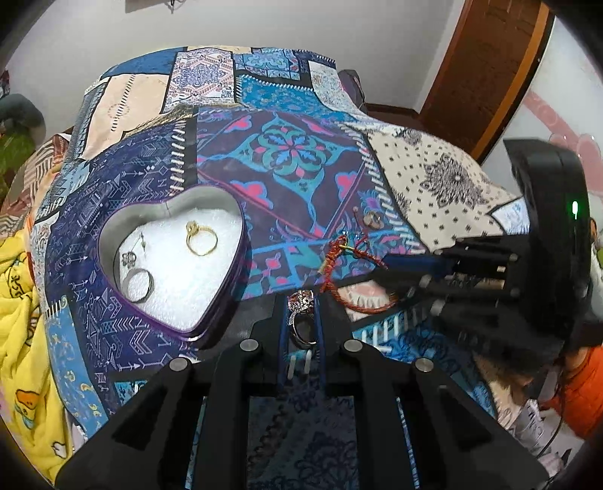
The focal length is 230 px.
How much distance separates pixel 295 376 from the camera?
0.115 metres

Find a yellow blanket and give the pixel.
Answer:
[19, 302]

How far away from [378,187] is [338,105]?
17.45 inches

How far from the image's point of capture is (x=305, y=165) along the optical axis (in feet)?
0.699

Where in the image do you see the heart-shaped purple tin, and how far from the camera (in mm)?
(110, 276), 98 mm

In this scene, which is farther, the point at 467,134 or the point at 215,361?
the point at 467,134

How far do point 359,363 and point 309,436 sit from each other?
70 mm

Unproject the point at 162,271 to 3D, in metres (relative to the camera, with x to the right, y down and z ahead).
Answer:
(-0.081, 0.017, 0.116)

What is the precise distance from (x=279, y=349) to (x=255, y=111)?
262 millimetres

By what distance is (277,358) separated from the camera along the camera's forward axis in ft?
0.241

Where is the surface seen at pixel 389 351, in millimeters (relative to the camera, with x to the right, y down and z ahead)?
(59, 74, 137)

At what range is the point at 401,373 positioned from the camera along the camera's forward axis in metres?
0.066

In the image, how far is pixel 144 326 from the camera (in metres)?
0.113

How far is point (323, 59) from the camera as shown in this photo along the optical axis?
58.2 cm

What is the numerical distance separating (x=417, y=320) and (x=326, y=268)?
3.23 inches

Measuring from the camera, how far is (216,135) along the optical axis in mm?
205

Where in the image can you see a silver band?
(138,285)

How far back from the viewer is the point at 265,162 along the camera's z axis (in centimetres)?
20.6

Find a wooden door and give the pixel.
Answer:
[486, 68]

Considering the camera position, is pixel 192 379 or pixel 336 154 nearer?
pixel 192 379

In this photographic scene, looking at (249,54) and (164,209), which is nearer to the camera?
(164,209)

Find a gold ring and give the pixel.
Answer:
(202, 238)
